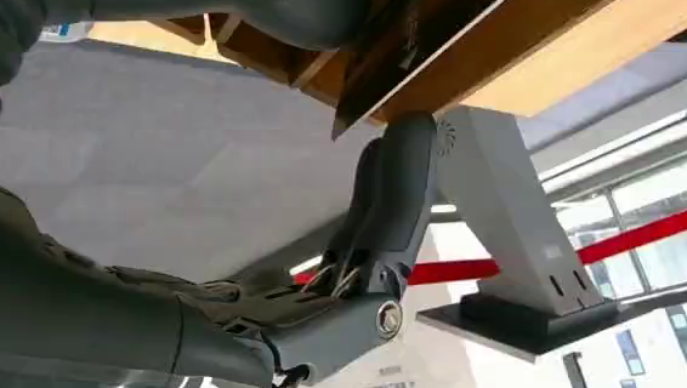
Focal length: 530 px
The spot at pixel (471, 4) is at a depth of 8.8 cm.
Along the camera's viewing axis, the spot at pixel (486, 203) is 116.9 cm out.
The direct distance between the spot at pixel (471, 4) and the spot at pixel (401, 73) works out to 1.9 cm.
